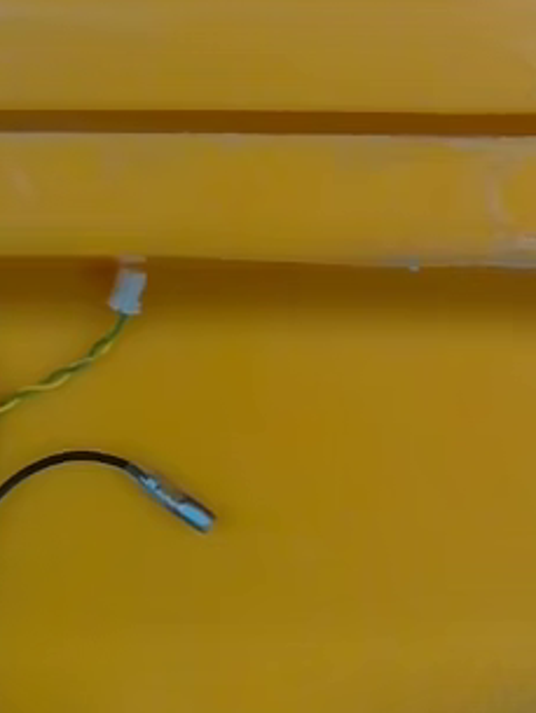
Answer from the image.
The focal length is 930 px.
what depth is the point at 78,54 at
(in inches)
4.7 inches.

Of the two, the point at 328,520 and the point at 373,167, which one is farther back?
The point at 328,520.

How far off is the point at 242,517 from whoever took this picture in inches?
7.7 inches.

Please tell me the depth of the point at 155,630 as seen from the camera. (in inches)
7.8 inches.

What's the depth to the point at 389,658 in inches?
7.9 inches.

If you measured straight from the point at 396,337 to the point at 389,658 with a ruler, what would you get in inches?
2.8 inches.

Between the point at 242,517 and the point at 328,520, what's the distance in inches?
0.7 inches.

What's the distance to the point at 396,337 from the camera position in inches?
7.5 inches.

